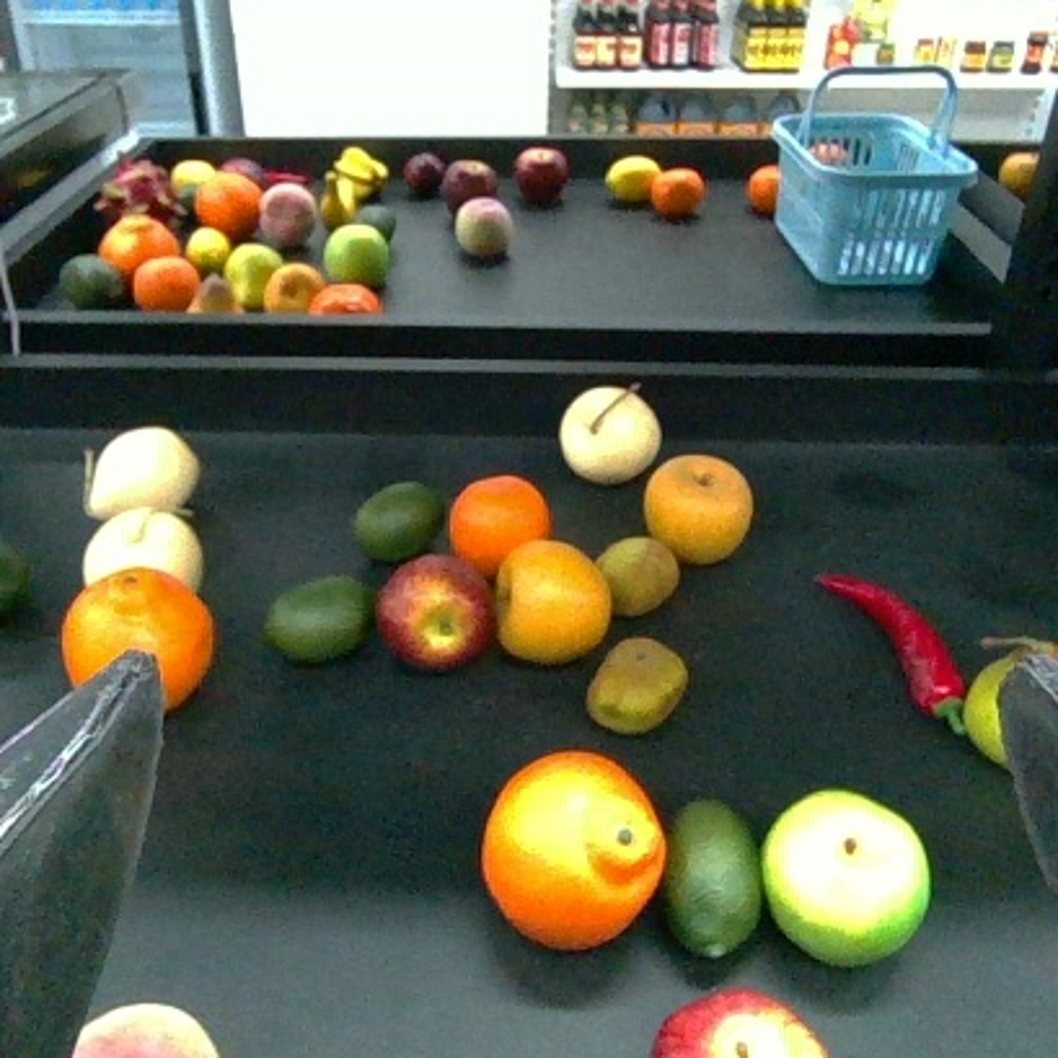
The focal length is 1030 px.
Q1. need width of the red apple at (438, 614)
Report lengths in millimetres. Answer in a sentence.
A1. Measured across, the red apple at (438, 614) comes to 79 millimetres.

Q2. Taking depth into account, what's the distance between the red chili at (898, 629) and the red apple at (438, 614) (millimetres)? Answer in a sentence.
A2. The red chili at (898, 629) and the red apple at (438, 614) sit about 328 millimetres from each other.

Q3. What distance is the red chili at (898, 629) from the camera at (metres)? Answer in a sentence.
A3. The red chili at (898, 629) is at a depth of 0.729 metres.

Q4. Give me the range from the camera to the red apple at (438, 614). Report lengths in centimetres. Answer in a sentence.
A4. In camera coordinates, the red apple at (438, 614) has a depth of 68.6 centimetres.

